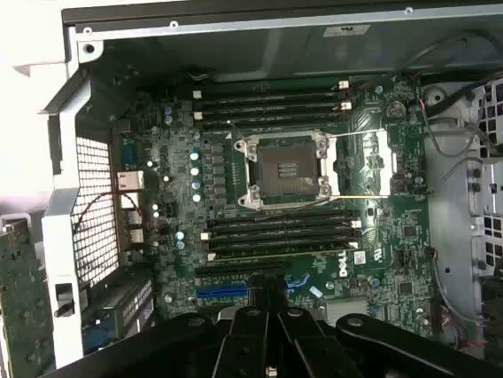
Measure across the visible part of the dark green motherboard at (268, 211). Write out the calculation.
Real size: about 28.9 cm
Opposite edges: (143, 217), (426, 204)
Size in the image = sqrt((426 - 143)^2 + (217 - 204)^2) = 283 px
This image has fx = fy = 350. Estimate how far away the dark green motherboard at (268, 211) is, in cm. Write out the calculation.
Distance from the camera = focal length * real size / size in the image = 350 * 28.9 / 283 = 35.7 cm
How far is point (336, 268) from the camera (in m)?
0.357
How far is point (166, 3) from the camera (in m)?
0.198
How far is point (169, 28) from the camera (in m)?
0.200
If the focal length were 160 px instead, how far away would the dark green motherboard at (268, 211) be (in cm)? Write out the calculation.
Distance from the camera = focal length * real size / size in the image = 160 * 28.9 / 283 = 16.3 cm
